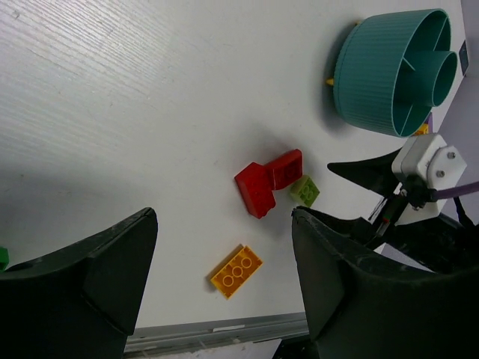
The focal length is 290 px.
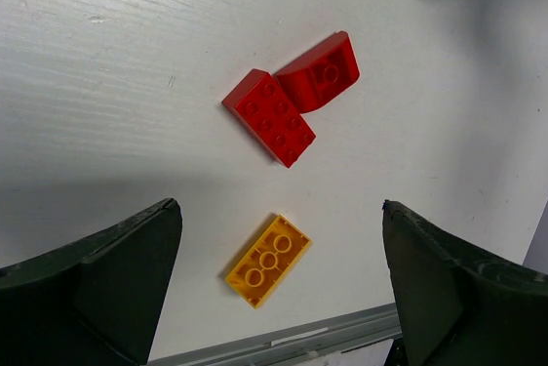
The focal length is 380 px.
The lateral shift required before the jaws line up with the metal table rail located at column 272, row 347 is 15 millimetres to the left.
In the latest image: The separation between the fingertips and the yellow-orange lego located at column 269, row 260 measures 151 millimetres.
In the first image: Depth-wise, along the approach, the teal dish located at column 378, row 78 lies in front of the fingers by 217 millimetres.
